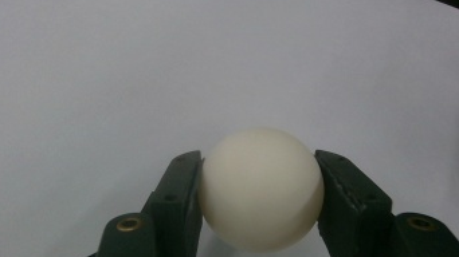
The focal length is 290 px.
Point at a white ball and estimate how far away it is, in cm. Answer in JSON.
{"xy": [262, 185], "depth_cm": 6.9}
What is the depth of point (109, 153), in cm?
14.9
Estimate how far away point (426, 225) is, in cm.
6.3
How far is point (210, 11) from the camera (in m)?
0.23
